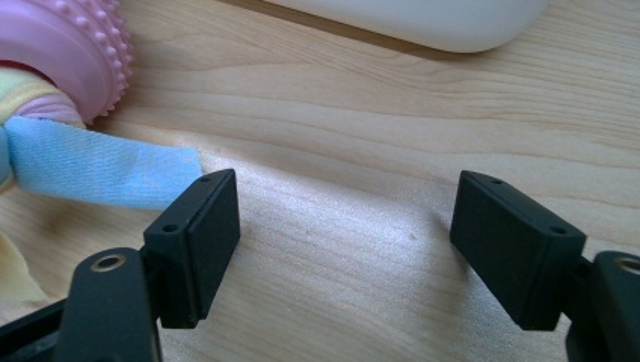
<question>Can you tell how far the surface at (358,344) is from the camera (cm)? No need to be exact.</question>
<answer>About 9 centimetres.</answer>
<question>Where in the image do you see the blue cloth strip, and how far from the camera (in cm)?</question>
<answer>(98,177), 9 centimetres</answer>
